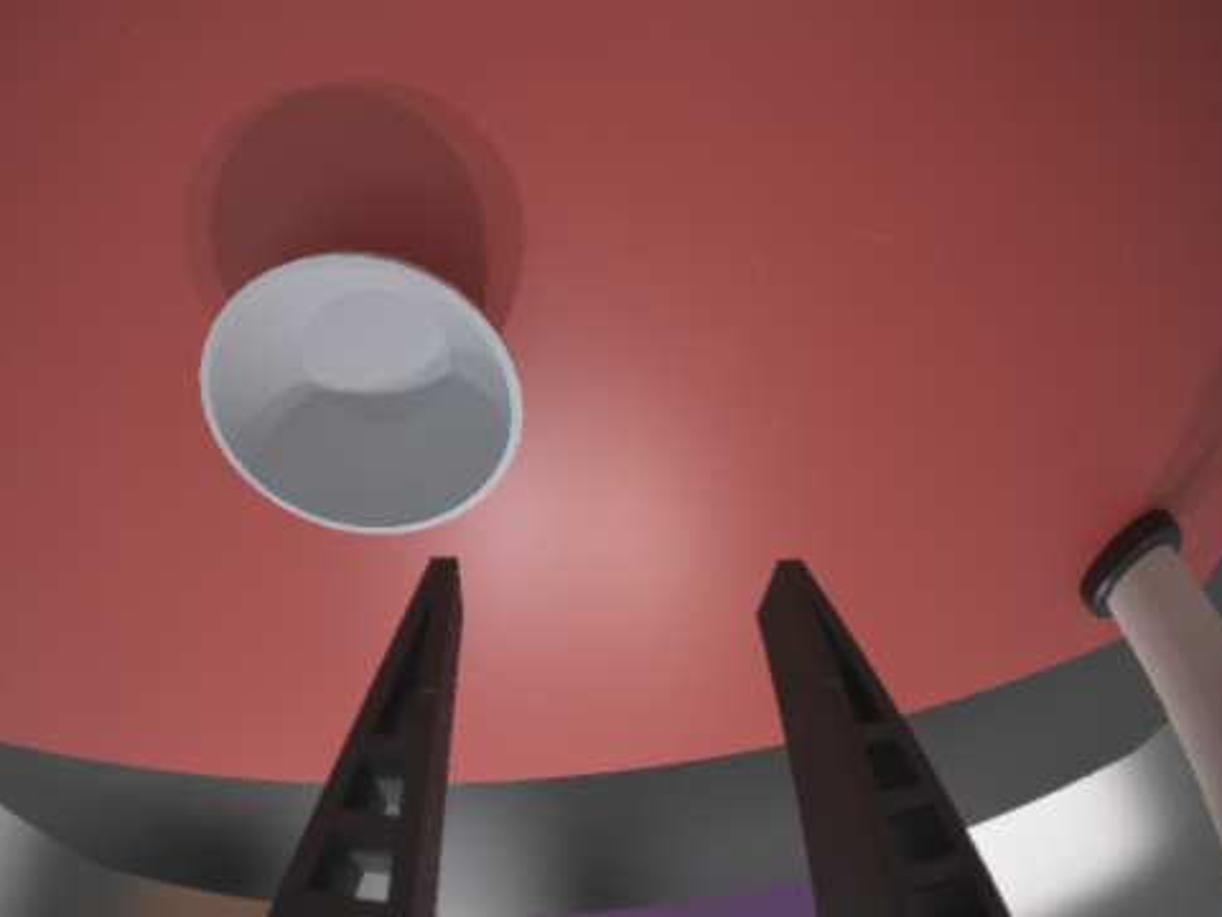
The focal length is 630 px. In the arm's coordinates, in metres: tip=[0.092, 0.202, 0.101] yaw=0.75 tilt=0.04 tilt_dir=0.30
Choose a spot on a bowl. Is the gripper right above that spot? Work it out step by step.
Bowl: pixel (362, 393)
Going straight down, the gripper lands at: (565, 269)
Error right in the picture ≈ -0.066 m
Error up in the picture ≈ -0.041 m
Picture right, in the arm's axes = (cos(yaw), sin(yaw)) = (cos(0.75), sin(0.75)) = (0.732, 0.682)
Picture up, in the arm's axes = (-sin(yaw), cos(yaw)) = (-0.682, 0.732)
Move = error right * picture right + error up * picture up = -0.066 * (0.732, 0.682) + (-0.041) * (-0.682, 0.732) = (-0.020, -0.075) m
Target = tip + move = (0.092, 0.202) + (-0.020, -0.075) = (0.072, 0.127) m
Length of the move = sqrt((-0.020)^2 + (-0.075)^2) = 0.078 m
Lined up (within 0.02 m)? 0.078 >= 0.02, so no
